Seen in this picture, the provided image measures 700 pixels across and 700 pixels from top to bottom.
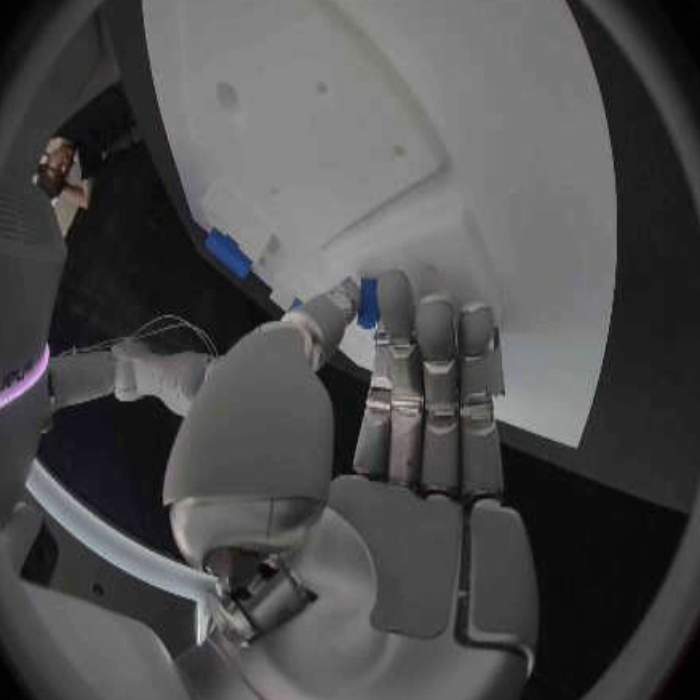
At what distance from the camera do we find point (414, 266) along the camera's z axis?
9.9cm

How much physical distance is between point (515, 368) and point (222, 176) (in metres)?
0.24

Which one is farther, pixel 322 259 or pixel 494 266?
pixel 322 259

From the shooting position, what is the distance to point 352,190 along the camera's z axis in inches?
3.27

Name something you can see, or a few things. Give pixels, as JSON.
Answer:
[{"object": "board", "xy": [440, 114]}]

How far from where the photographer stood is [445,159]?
6.0 cm

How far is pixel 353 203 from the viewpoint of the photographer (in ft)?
0.29

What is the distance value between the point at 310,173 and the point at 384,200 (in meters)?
0.04

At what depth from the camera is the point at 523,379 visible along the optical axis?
0.12 meters

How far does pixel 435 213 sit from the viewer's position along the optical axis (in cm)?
7.7

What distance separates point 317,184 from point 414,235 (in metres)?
0.05

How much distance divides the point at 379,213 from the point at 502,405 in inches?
6.96

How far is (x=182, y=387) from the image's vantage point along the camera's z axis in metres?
0.33

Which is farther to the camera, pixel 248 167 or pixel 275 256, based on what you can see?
pixel 275 256

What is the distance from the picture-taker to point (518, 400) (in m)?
0.14

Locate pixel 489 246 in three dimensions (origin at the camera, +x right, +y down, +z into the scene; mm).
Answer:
(57, -34, 73)

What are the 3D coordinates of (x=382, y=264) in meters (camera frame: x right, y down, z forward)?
(0.018, -0.037, 0.113)
